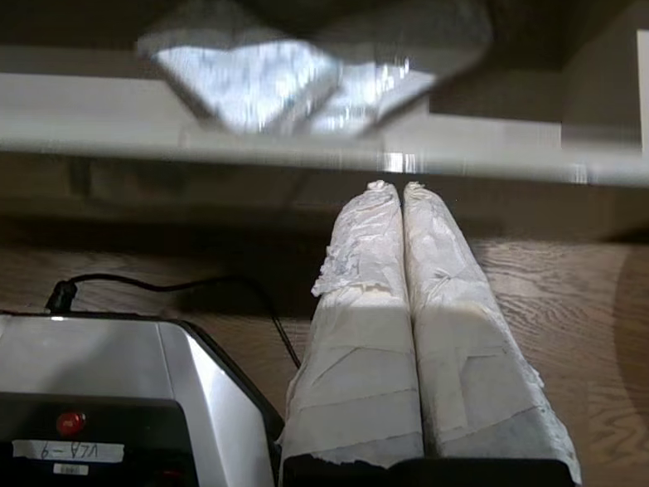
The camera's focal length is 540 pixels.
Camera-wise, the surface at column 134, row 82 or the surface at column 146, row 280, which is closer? The surface at column 134, row 82
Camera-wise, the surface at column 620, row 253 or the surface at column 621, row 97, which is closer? The surface at column 621, row 97
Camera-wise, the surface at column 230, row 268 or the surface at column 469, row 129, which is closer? The surface at column 469, row 129
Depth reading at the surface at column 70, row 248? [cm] 93.4 cm
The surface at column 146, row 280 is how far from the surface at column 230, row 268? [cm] 14.4 cm
